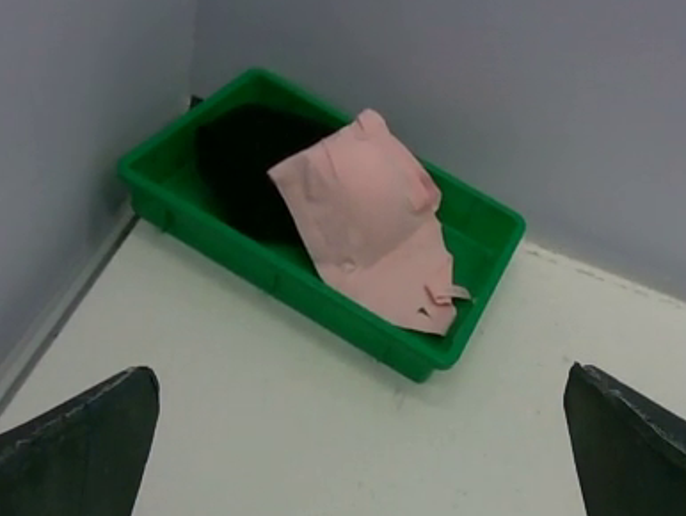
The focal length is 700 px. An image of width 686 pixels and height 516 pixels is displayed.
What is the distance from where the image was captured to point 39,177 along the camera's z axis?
587 mm

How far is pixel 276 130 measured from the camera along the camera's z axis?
781 mm

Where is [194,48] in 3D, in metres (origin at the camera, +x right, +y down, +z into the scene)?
(-0.174, -0.247, 0.840)

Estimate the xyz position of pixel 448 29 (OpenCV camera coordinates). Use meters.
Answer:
(0.114, -0.244, 0.732)

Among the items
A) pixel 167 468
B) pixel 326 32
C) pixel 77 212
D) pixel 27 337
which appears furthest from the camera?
pixel 326 32

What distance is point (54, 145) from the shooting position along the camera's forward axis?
23.24 inches

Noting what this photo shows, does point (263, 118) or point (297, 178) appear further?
point (263, 118)

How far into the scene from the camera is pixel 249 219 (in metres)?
0.729

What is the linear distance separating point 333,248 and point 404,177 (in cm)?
11.5

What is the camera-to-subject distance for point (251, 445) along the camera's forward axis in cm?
58.6

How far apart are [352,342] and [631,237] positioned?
1.342 feet

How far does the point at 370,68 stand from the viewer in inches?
31.18

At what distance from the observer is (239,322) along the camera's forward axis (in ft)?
2.182

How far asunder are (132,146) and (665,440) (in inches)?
28.94

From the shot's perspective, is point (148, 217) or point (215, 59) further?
point (215, 59)

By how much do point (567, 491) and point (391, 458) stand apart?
17.1cm

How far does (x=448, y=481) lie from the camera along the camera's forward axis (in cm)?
60.4

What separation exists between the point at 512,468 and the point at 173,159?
0.457 m

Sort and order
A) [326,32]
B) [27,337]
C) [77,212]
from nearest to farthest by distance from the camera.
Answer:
[27,337] < [77,212] < [326,32]

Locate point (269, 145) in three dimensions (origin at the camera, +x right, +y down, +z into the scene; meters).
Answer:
(-0.078, -0.122, 0.762)

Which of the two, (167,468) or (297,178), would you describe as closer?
(167,468)

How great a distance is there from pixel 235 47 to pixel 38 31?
1.136ft

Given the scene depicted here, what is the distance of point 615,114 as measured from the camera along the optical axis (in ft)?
2.435
